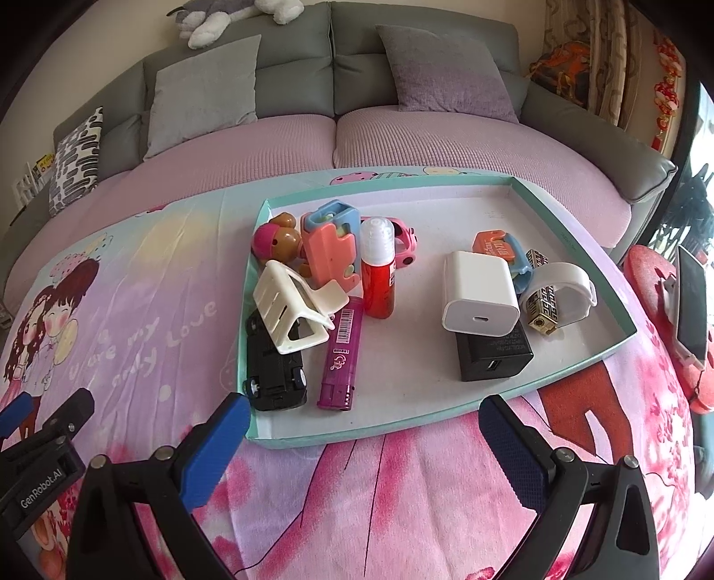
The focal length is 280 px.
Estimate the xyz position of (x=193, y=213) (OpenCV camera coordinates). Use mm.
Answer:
(-227, -138, 303)

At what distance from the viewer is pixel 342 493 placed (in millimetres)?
128

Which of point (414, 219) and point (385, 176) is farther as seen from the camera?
point (385, 176)

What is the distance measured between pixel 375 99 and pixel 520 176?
0.568 m

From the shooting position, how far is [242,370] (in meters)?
0.149

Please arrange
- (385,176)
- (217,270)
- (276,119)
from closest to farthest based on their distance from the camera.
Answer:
(217,270)
(385,176)
(276,119)

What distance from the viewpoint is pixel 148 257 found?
25.7cm

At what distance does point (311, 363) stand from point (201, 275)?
0.506 ft

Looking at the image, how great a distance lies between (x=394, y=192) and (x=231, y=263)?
182 mm

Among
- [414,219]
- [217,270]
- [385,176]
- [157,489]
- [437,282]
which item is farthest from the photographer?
[385,176]

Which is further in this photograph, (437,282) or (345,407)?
(437,282)

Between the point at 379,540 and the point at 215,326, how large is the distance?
190 mm

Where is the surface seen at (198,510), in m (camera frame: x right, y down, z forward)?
(-0.102, 0.122, 0.117)

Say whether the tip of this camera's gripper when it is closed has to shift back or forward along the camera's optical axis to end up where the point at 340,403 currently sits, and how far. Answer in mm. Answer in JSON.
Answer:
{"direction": "forward", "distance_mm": 22}

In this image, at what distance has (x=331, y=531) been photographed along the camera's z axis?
4.50 inches

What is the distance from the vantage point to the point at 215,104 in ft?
1.782

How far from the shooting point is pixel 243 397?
10.1cm

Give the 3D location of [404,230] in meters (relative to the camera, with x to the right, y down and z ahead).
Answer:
(0.036, -0.071, 0.222)

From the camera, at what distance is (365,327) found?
0.189 metres

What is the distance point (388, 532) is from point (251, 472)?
86 millimetres

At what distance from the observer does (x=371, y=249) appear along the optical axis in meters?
0.144

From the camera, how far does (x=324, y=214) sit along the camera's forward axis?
16.3 centimetres

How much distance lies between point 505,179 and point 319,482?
13.76 inches

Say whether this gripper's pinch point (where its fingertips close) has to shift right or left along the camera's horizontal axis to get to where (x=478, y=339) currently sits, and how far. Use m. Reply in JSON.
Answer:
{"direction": "right", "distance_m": 0.066}

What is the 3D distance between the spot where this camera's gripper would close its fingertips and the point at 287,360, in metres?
0.051

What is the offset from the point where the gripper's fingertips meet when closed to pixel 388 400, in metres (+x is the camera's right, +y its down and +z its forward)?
(0.015, 0.015, 0.031)

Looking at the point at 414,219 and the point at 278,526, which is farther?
the point at 414,219
